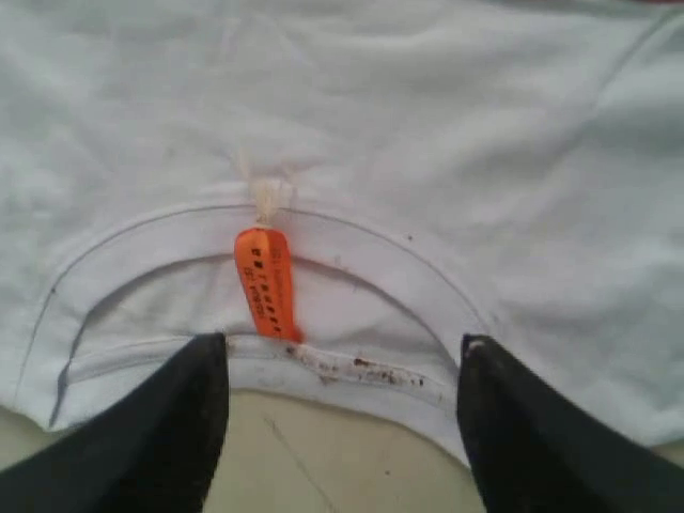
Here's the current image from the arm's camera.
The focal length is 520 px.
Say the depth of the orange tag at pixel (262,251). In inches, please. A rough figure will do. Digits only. 7
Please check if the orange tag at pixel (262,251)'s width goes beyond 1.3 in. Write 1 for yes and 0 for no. 0
